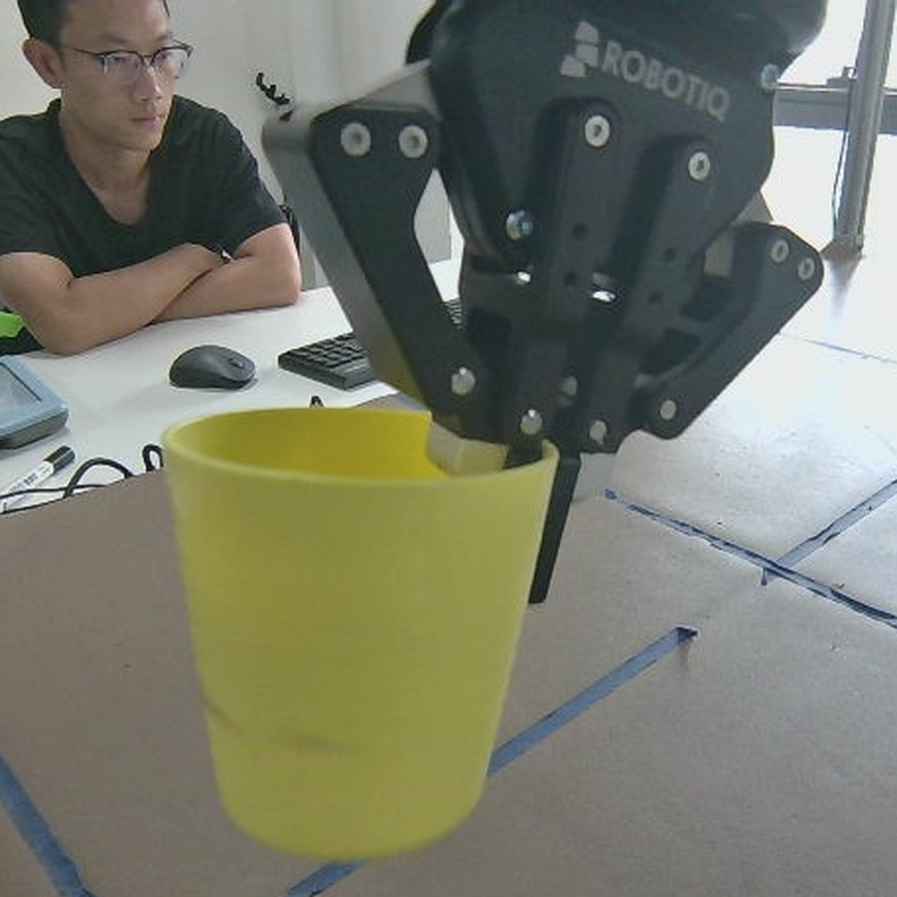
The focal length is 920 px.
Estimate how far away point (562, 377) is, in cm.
20.7
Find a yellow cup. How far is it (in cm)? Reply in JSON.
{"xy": [357, 576], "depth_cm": 19.3}
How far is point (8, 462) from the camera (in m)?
0.93
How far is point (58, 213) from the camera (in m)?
1.25
